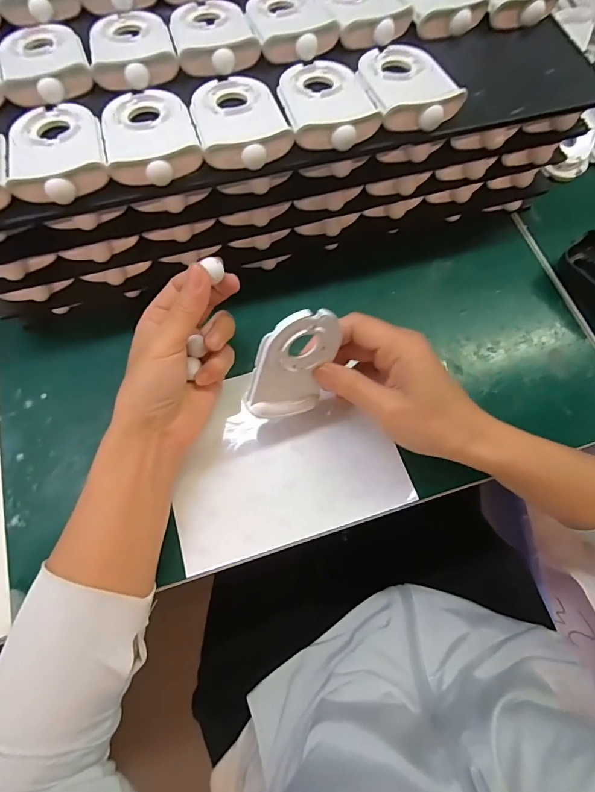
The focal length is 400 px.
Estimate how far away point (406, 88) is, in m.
0.27
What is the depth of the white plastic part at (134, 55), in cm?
28.7
